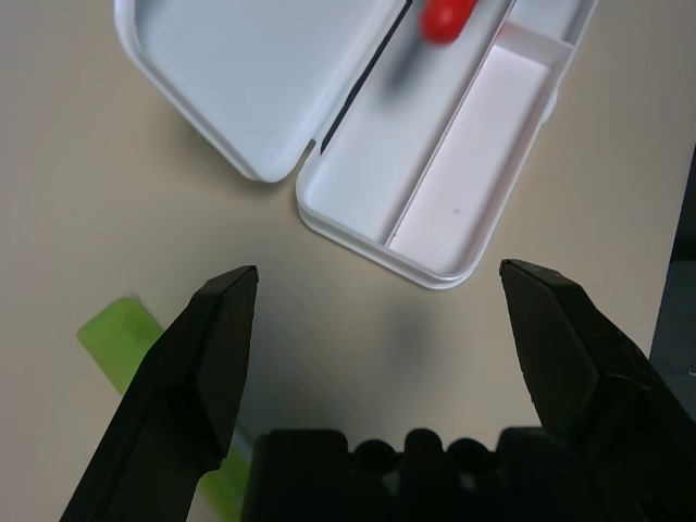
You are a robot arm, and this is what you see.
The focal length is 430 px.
[INFO] measured depth of the spot at 508,27: 22.1 centimetres
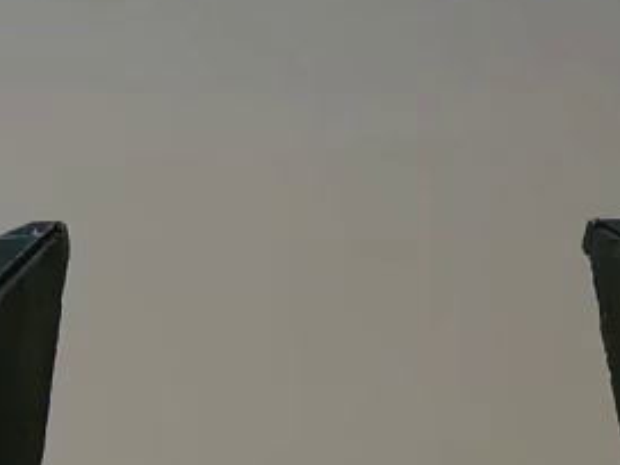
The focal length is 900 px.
[INFO] measured depth of the spot at 23,306: 10.1 centimetres
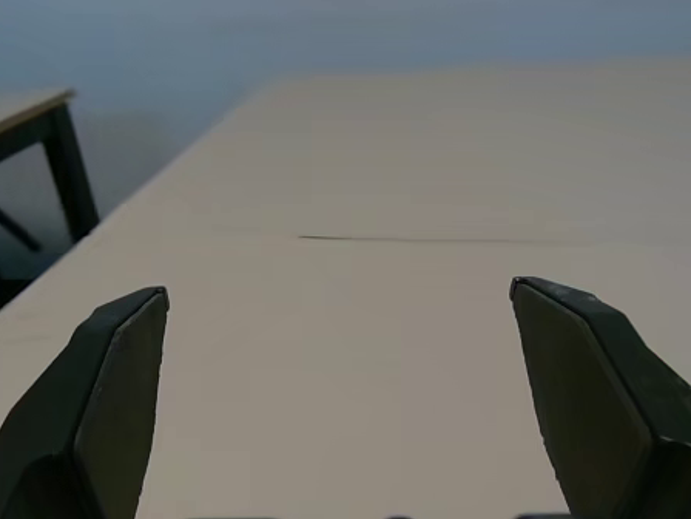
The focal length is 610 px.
[INFO] measured depth of the spot at 30,263: 183.4 centimetres
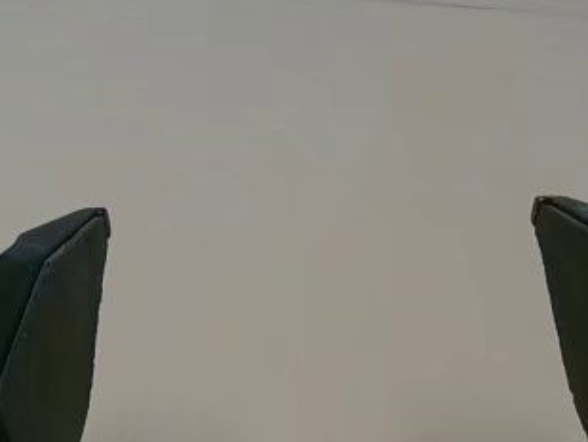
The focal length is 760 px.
[INFO] measured depth of the spot at 373,279: 22.7 centimetres
